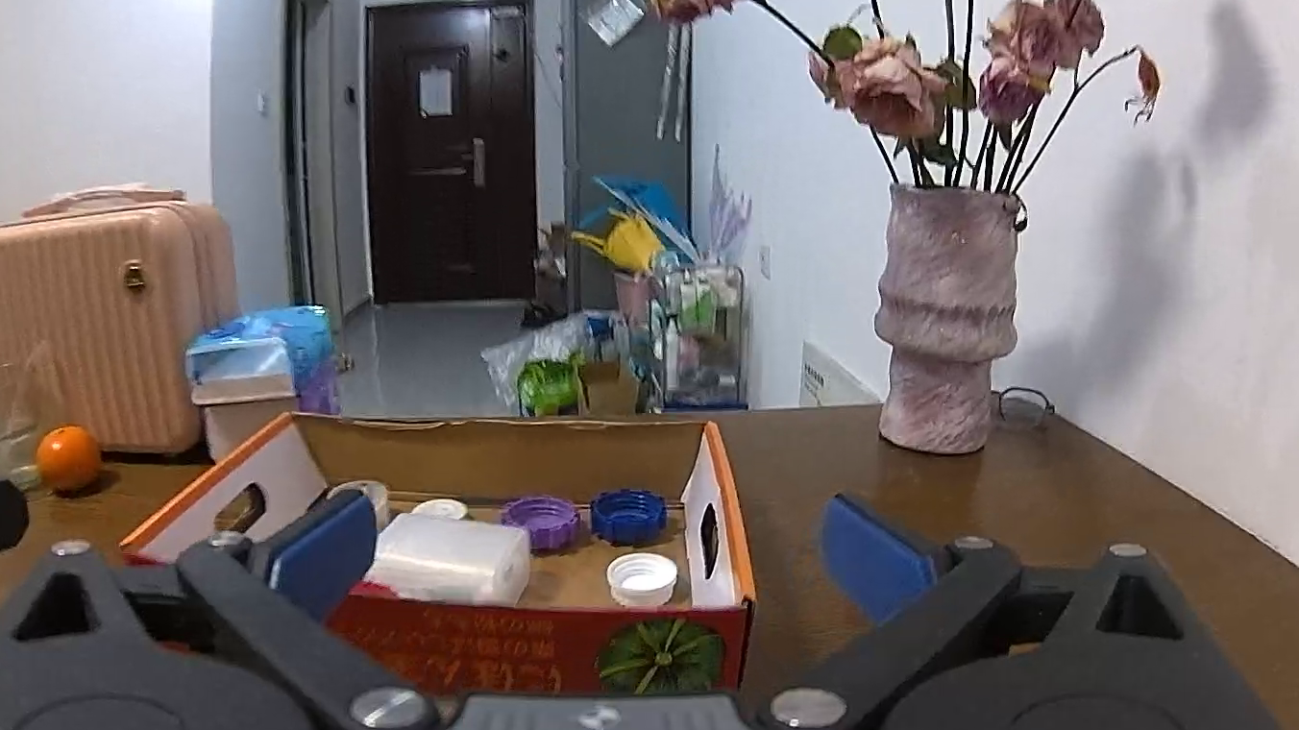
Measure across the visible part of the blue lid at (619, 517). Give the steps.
Real size ≈ 5.3 cm
Edge pixels: (590, 517), (668, 517)
Size in the image = 668 - 590 = 78 px
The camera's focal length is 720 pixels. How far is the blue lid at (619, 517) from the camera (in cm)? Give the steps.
Depth = focal length × real size / size in the image = 720 × 5.3 / 78 = 48.9 cm
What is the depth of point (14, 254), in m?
0.51
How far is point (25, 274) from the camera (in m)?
0.52
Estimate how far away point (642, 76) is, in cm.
302.6
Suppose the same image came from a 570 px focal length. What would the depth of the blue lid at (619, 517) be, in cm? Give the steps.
Depth = focal length × real size / size in the image = 570 × 5.3 / 78 = 38.7 cm
